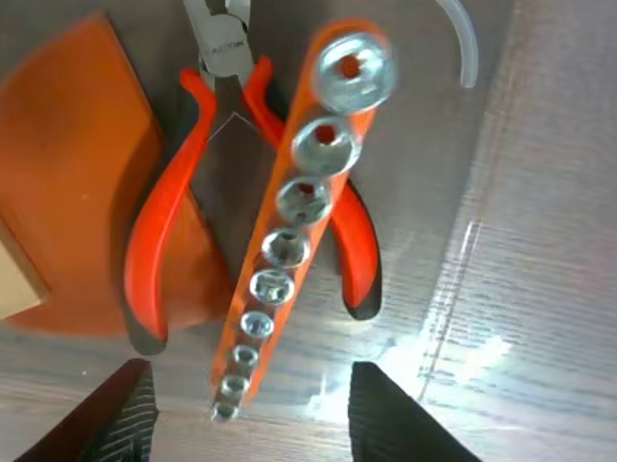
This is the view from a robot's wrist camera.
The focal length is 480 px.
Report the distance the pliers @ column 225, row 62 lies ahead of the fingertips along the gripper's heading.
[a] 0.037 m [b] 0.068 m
b
